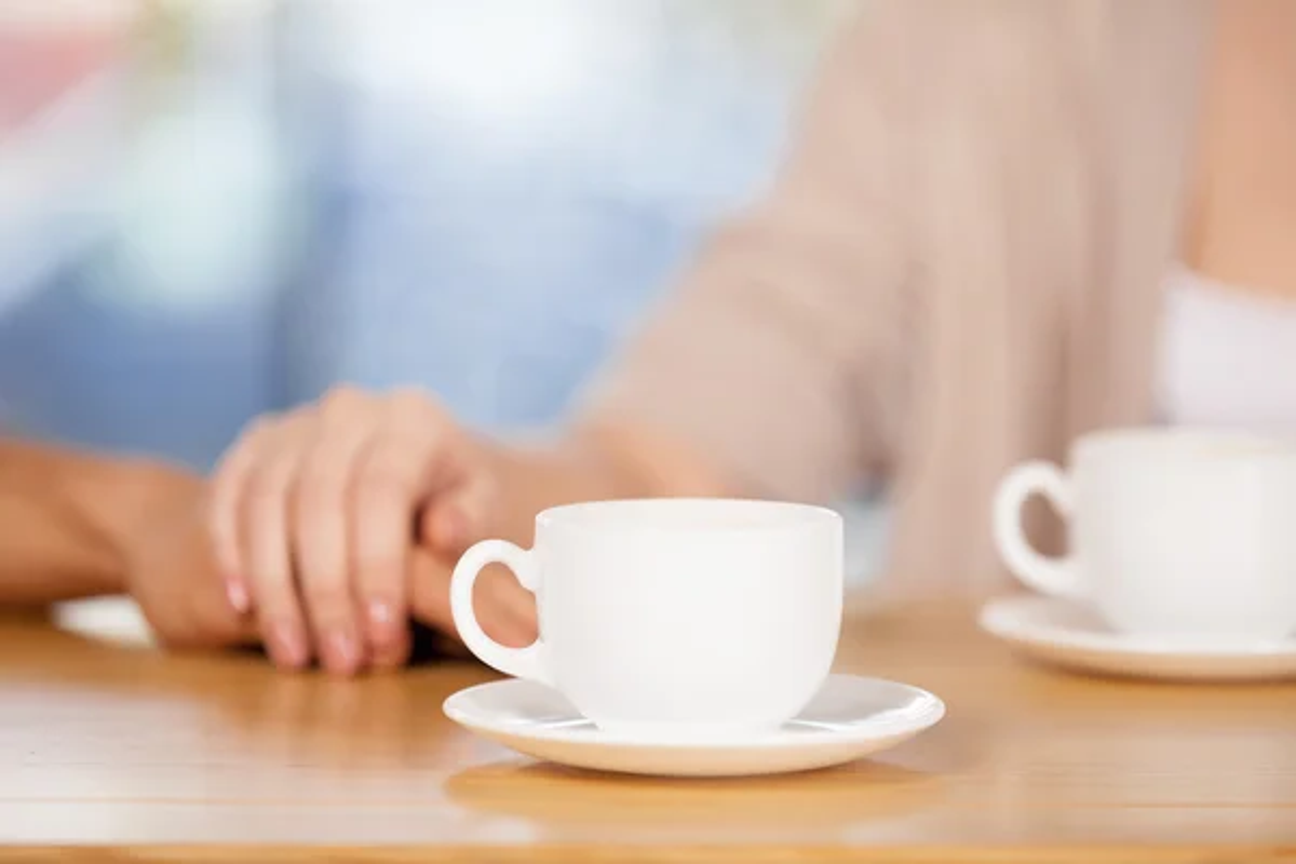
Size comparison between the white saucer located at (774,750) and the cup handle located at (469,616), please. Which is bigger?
The white saucer
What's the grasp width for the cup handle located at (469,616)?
2.7 cm
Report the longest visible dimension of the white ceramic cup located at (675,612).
11.0 cm
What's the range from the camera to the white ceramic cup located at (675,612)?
82.4 cm
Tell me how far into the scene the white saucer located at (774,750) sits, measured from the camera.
80.2 cm
